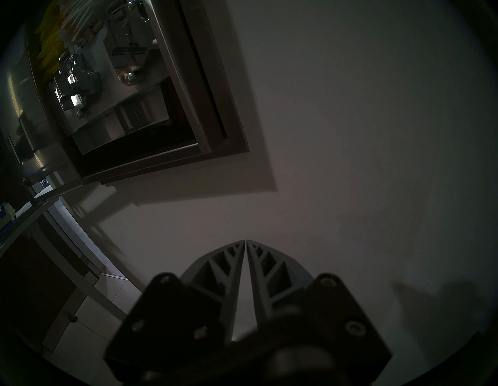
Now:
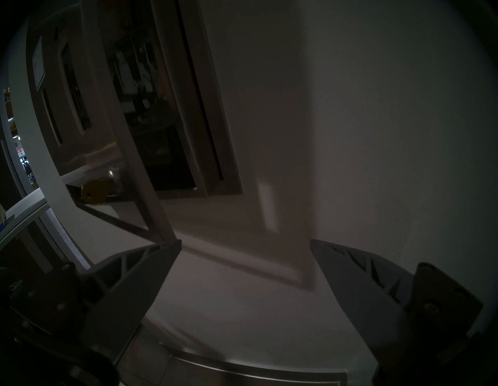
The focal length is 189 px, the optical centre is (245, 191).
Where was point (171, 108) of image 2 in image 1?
[163, 55]
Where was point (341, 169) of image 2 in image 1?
[354, 109]
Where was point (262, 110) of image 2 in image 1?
[260, 51]
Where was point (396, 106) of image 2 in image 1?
[400, 37]
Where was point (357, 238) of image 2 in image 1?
[377, 191]
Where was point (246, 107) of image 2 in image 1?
[243, 50]
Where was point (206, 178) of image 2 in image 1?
[207, 131]
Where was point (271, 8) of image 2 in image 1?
out of view
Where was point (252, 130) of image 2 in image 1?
[252, 75]
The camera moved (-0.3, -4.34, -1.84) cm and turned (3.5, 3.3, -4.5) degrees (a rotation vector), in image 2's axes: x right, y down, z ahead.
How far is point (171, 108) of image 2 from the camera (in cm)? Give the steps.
In image 1: (163, 55)
Lens distortion: too large to triangulate
Depth ≈ 18.7 cm
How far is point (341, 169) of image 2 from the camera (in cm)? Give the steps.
In image 1: (354, 109)
Lens distortion: too large to triangulate
Depth ≈ 23.0 cm
